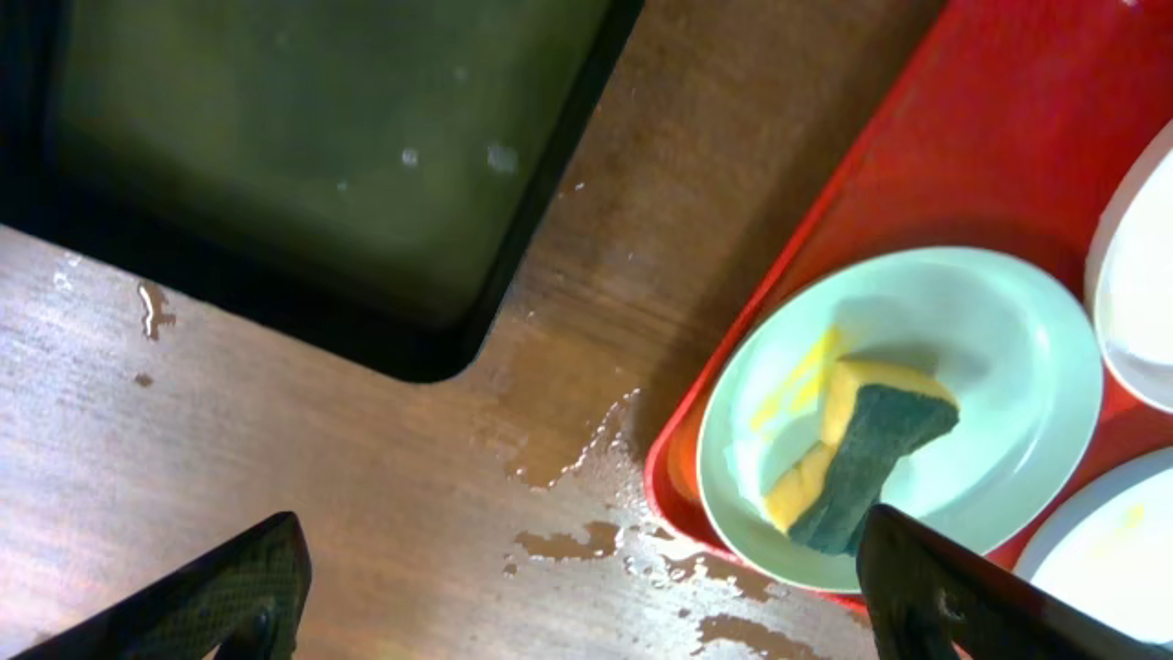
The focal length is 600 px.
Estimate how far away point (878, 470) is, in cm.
27.1
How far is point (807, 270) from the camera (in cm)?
25.9
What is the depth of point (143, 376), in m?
0.267
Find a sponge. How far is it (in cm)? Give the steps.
Pixel: (889, 409)
Opposite edges: (786, 533), (913, 371)
Apparent size = sqrt((913 - 786)^2 + (533 - 371)^2) = 206 px
Actual size: about 9.7 cm
Distance from the camera = focal length * actual size / apparent size = 600 * 9.7 / 206 = 28.3 cm
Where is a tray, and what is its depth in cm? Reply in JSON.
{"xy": [1023, 110], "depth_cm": 23.6}
